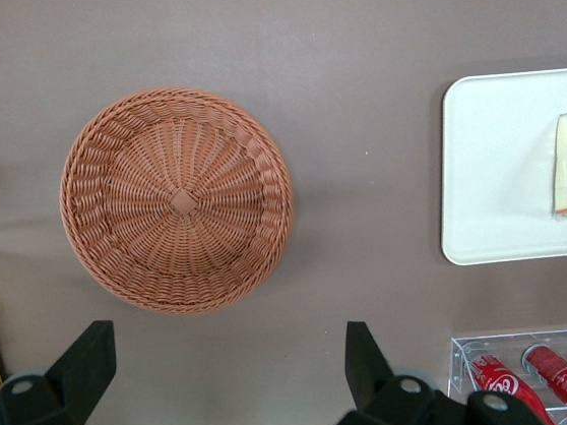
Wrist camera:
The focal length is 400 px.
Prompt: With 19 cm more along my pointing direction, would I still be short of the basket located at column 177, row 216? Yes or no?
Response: Yes.

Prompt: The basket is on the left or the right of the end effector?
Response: Left.

